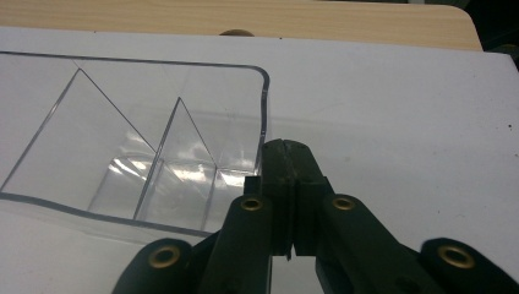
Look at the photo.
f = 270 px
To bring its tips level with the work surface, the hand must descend 7.4cm.
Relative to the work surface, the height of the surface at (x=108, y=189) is 0.0cm.
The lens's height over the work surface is 17.5cm.
